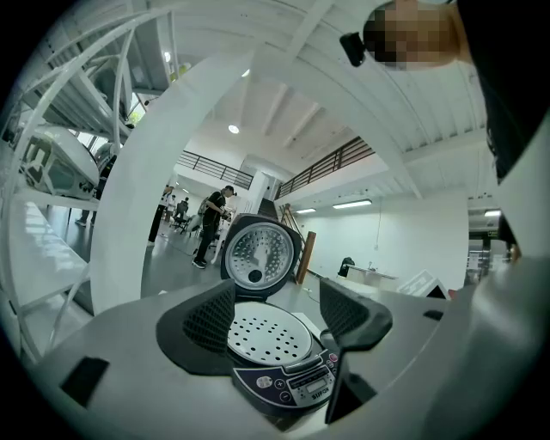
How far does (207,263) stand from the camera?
7.635 feet

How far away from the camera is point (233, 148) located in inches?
248.86

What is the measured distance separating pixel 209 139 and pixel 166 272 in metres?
6.87

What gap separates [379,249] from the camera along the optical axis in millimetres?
2495

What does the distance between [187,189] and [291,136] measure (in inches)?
234.99

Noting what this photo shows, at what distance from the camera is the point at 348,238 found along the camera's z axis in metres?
3.42

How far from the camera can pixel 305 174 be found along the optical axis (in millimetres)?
4765

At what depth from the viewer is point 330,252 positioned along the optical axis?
3.86m

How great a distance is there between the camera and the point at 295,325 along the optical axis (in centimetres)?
30.9

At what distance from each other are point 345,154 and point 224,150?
5892mm

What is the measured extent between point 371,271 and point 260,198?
2.74 metres

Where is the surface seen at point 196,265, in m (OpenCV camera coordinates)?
(-1.445, 0.847, 1.996)

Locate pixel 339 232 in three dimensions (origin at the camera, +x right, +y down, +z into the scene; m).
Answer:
(1.905, 0.444, 3.813)

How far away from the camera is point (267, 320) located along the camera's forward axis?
1.068ft

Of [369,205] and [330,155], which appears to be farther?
[330,155]

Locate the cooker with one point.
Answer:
(270,344)

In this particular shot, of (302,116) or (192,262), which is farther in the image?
(302,116)

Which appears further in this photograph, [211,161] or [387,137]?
[211,161]
